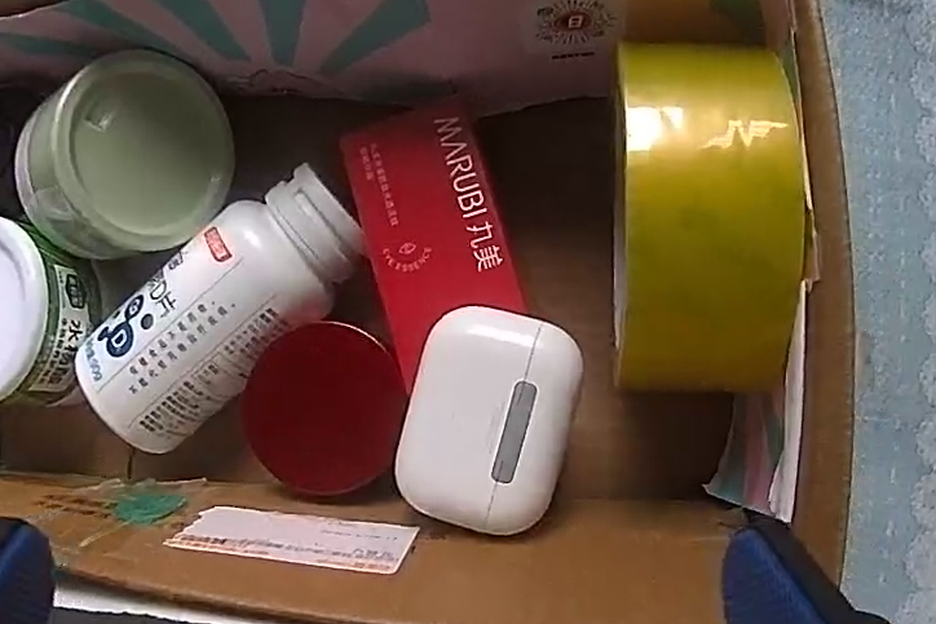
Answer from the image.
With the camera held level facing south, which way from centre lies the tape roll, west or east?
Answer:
West.
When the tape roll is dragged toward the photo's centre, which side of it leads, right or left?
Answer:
Left.
